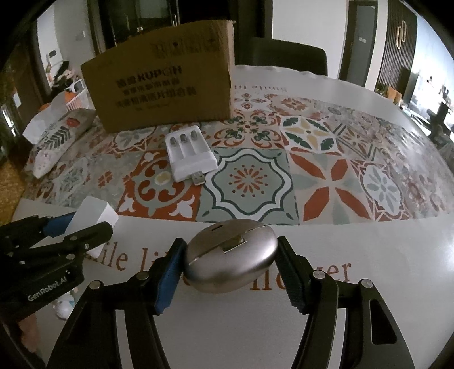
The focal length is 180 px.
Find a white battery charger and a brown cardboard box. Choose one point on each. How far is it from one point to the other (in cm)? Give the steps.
White battery charger: pixel (191, 158), depth ≈ 17.1 cm
Brown cardboard box: pixel (170, 75), depth ≈ 17.6 cm
Gap in the image plane ≈ 12.2 cm
Depth gap = 17.6 - 17.1 = 0.5 cm
Straight-line distance = sqrt(gap in the image plane^2 + depth gap^2) = sqrt(12.2^2 + 0.5^2) = 12.2 cm
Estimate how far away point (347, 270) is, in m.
0.115
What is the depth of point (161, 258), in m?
0.092
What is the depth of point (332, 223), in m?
0.141
